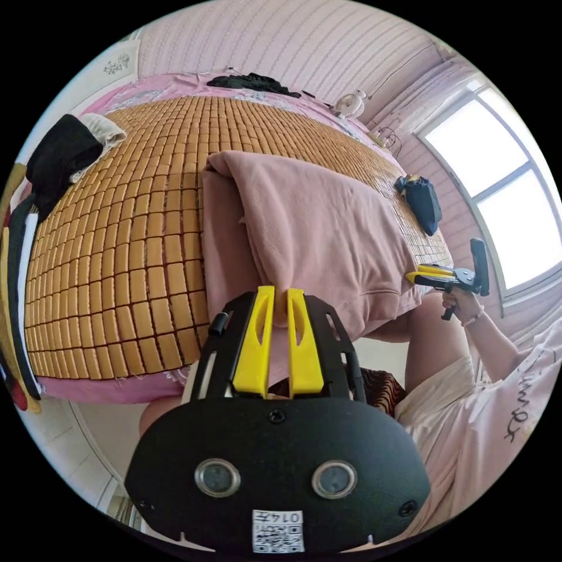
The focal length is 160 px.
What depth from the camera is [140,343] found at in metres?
0.16

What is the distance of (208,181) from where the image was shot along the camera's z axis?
23.5cm

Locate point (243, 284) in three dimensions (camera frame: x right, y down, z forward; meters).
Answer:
(-0.053, -0.003, 0.222)

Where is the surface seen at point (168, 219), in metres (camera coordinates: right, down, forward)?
(-0.180, -0.105, 0.213)

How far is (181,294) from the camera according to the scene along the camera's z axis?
0.20 metres

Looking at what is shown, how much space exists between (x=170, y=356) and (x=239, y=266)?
154mm

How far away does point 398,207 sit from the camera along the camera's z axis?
2.080 ft

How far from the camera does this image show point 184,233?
22.0 cm

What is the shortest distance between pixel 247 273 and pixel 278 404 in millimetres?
194

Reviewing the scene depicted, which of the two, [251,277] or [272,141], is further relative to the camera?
[272,141]

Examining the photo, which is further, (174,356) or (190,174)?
(190,174)

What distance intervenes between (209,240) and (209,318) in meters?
0.11

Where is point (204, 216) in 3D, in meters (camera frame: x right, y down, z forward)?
(-0.119, -0.107, 0.224)

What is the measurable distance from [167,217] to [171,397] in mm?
275

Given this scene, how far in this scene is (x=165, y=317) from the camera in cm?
18.3

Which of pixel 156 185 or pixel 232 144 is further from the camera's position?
pixel 232 144

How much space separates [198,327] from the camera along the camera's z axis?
198 millimetres

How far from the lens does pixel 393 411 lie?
0.29 m

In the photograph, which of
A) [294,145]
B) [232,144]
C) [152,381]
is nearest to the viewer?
[152,381]

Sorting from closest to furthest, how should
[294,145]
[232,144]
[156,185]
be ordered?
[156,185] < [232,144] < [294,145]

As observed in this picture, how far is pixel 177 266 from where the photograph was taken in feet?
0.67

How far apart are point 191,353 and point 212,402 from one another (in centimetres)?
17.1

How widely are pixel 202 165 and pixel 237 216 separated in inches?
6.71
